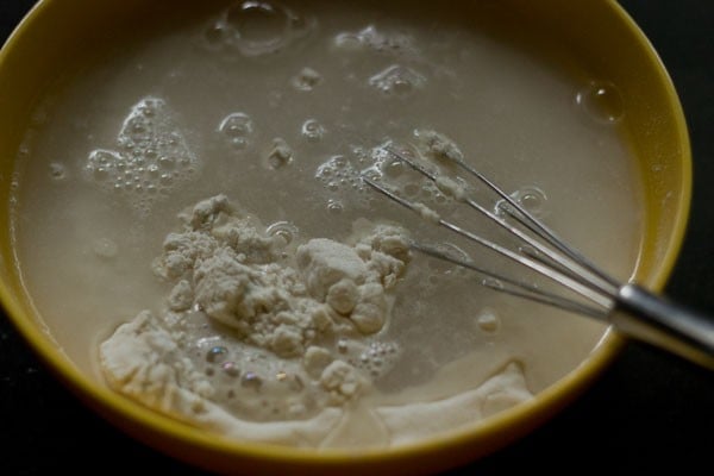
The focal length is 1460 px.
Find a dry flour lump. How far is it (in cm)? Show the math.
Location: (257, 319)
Edges: (102, 364), (402, 271)
Size in pixels = √((402 − 102)² + (364 − 271)²) = 314 px
Real size ≈ 9.5 cm
Depth = focal length × real size ÷ size in pixels = 1460 × 9.5 ÷ 314 = 44.2 cm
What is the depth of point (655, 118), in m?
0.48
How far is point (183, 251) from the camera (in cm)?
45.9
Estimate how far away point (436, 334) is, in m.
0.45
